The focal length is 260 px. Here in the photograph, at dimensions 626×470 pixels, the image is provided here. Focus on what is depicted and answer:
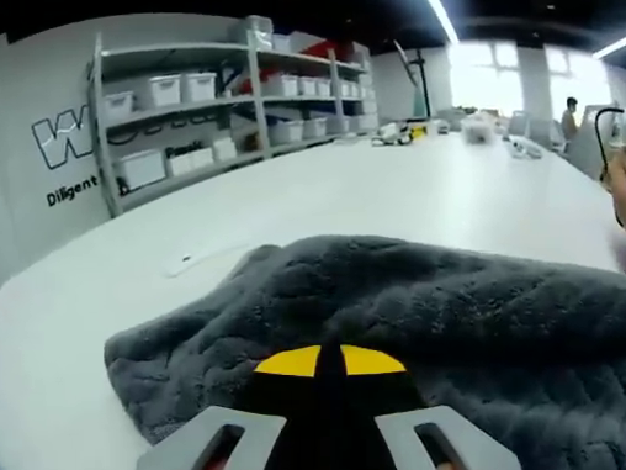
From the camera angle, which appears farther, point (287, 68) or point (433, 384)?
point (287, 68)

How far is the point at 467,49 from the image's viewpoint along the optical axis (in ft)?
12.609

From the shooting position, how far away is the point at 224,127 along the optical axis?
2.689 metres

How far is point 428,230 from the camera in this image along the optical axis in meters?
0.254

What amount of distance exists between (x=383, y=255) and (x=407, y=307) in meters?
0.035

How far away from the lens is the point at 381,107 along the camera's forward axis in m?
5.139

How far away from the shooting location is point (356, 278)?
0.468 ft

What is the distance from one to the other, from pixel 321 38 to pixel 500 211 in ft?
16.298

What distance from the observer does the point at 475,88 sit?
13.491ft

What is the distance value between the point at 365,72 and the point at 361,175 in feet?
14.892

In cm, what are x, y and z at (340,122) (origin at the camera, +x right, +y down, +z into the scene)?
(37.8, -157.4, 342.8)

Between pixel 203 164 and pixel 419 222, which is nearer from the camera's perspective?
pixel 419 222

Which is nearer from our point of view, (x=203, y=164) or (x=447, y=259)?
(x=447, y=259)

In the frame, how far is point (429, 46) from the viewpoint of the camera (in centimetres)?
426.7

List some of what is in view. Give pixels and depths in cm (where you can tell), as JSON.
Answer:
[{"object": "grey plush towel", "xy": [456, 331]}, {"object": "white table", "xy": [357, 200], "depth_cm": 38.2}]

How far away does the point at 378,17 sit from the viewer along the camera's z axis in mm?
3166

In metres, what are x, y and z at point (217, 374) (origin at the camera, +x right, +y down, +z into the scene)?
(-0.047, 0.068, 0.109)

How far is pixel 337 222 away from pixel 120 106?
6.717ft
